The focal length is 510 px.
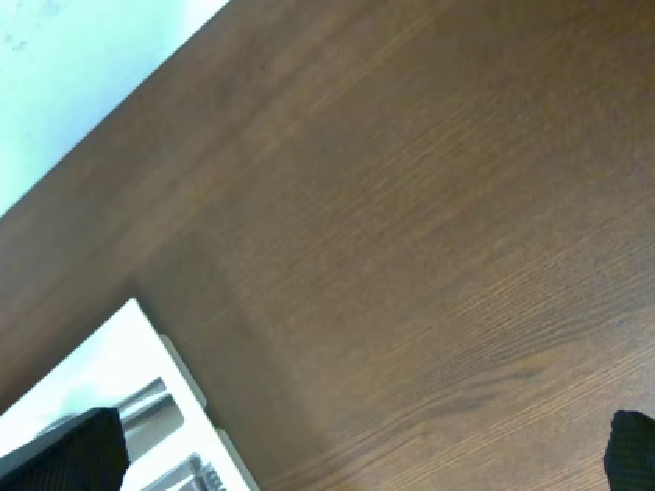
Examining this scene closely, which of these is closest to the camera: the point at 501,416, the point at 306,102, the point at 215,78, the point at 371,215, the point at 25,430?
the point at 501,416

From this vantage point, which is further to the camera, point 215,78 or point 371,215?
point 215,78

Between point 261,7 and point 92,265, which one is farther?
point 92,265

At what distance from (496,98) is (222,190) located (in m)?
0.25

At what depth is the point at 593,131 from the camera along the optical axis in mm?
358

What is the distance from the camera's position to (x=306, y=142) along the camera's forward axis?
0.45 metres

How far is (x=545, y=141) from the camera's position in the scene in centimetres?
37.0

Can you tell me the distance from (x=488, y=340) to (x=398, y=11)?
0.912 feet

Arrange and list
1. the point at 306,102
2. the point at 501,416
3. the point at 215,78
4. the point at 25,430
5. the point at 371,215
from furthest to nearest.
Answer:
the point at 25,430
the point at 215,78
the point at 306,102
the point at 371,215
the point at 501,416

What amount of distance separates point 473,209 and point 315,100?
6.58 inches

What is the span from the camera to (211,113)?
0.48 metres

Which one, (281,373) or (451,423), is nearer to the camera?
(451,423)

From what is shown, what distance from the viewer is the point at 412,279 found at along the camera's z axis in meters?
0.40

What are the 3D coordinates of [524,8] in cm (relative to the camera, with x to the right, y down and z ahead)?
(15.2, -18.3, 38.0)

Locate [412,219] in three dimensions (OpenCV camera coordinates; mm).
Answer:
(69, -22, 406)

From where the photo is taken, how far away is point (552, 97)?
0.37 meters

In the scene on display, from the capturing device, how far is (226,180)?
1.554 ft

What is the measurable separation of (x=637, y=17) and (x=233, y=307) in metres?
0.40

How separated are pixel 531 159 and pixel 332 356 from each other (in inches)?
8.82

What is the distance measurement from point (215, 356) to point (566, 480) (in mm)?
307

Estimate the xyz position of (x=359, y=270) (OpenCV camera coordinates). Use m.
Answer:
(0.027, 0.021, 0.422)

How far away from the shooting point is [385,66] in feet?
1.38

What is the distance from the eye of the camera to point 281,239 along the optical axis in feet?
1.48
